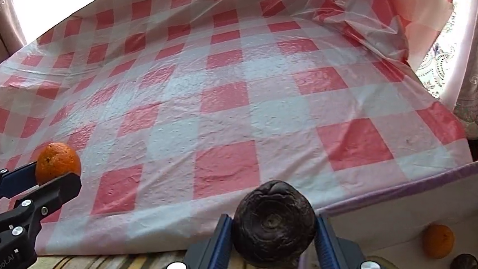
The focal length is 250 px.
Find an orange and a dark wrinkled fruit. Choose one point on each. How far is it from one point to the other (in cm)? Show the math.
Orange: at (438, 240), depth ≈ 22.0 cm
Dark wrinkled fruit: at (274, 218), depth ≈ 11.3 cm
Gap across the image ≈ 18.5 cm
Depth gap = 22.0 − 11.3 = 10.7 cm
Total distance = √(gap across the image² + depth gap²) = √(18.5² + 10.7²) = 21.4 cm
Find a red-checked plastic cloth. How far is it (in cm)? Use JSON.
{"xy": [211, 79], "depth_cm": 32.1}
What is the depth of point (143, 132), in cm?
26.3
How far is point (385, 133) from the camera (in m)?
0.22
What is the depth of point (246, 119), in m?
0.25
